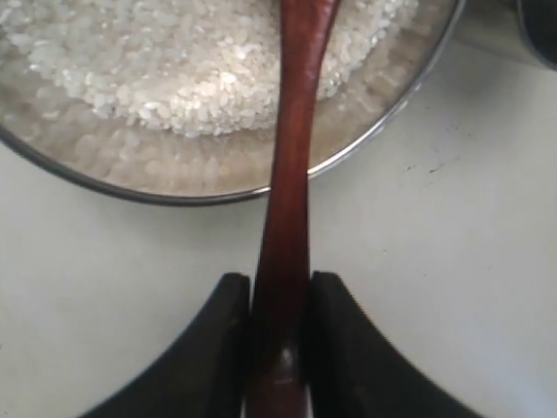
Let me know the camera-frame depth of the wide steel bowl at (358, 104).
15.7 centimeters

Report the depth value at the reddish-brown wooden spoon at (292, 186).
10.2 centimeters

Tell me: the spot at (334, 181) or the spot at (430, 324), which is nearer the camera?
The spot at (334, 181)

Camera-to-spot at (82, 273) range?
22.6 centimeters

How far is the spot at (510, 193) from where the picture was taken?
27.8 centimeters

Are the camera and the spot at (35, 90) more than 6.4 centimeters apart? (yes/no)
Yes

